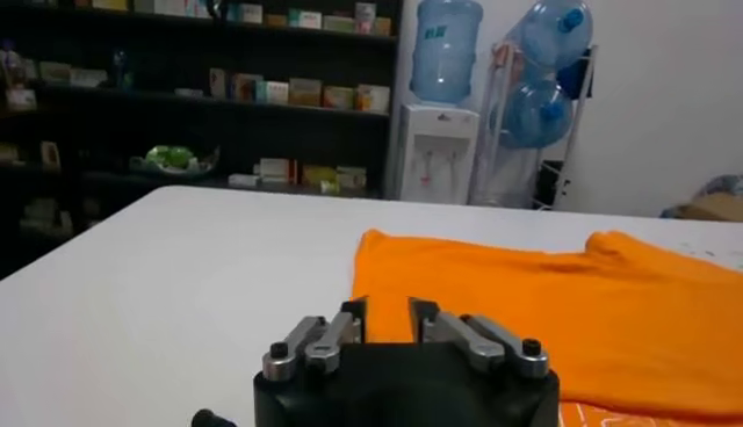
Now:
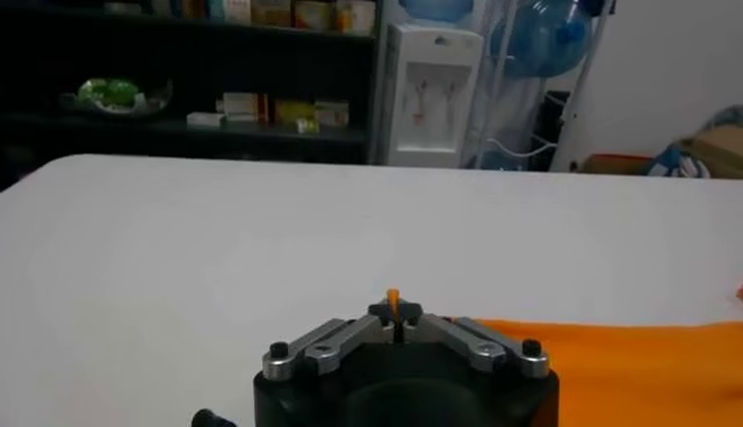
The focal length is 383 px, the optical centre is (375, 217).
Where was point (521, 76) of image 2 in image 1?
[516, 147]
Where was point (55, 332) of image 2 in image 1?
[176, 263]
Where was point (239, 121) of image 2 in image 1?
[272, 182]
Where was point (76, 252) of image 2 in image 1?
[180, 232]
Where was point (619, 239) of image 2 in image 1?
[530, 245]
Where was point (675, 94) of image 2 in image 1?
[664, 164]
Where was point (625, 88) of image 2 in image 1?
[616, 159]
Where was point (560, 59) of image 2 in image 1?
[545, 133]
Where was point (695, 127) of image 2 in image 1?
[690, 194]
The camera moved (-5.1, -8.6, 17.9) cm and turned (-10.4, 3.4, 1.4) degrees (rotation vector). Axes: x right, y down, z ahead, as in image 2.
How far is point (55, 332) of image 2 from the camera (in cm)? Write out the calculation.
Same point in image 1: (176, 263)
Lens distortion: small
Corrected for the turn = (176, 263) rotated by (10.4, -3.4, -1.4) degrees = (148, 199)
Parallax in y = 199 - 332 = -133 px
Pixels from centre = 199 - 217 = -18 px
Depth = (focal length · move down - pixels from centre · move ahead) / parallax = (383 · (-8.6) - (-18) · 17.9) / (-133) = (-3293.8 - (-322.2)) / (-133) = -2971.6 / (-133) = 22.3 cm
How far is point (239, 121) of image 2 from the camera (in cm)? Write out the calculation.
Same point in image 1: (272, 182)
Lens distortion: small
Corrected for the turn = (272, 182) rotated by (10.4, -3.4, -1.4) degrees = (241, 112)
Parallax in y = 112 - 121 = -9 px, too small to triangulate
Estimated depth ≈ 158.5 cm
